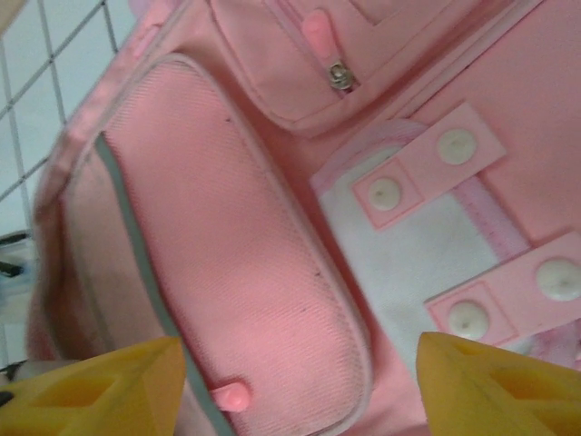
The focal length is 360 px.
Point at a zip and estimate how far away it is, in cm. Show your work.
Location: (311, 34)
Edges: (300, 51), (331, 27)
Apparent span = √((331 - 300)² + (51 - 27)²) = 39 px
True span ≈ 1.8 cm
Distance from the camera = focal length · true span / apparent span = 360 · 1.8 / 39 = 16.6 cm
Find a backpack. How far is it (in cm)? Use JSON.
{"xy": [293, 186], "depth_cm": 17.9}
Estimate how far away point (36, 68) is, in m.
0.41
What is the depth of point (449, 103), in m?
0.14
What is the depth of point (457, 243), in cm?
13.7
